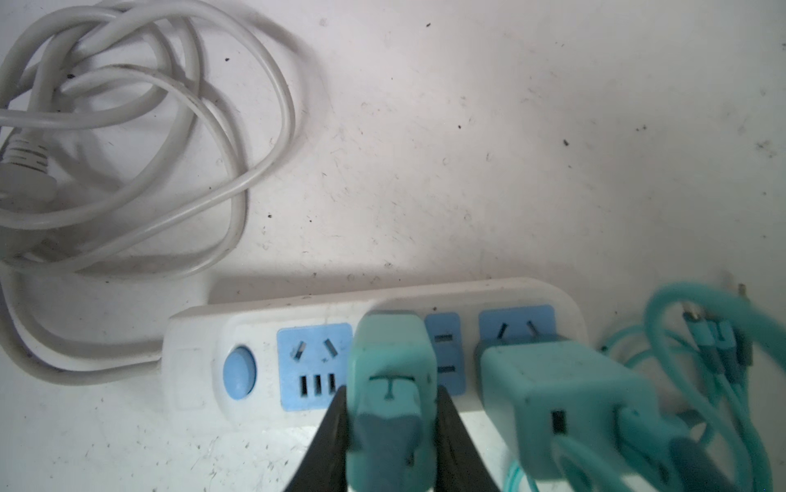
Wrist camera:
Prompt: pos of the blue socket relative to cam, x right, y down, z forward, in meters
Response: [-0.034, 0.051, 0.121]

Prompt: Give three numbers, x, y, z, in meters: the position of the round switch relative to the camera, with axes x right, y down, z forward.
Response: [-0.066, 0.052, 0.120]

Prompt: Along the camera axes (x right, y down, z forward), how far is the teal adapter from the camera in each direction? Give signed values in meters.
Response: [0.053, 0.046, 0.084]

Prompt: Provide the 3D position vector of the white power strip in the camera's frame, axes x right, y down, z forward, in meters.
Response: [-0.087, 0.046, 0.120]

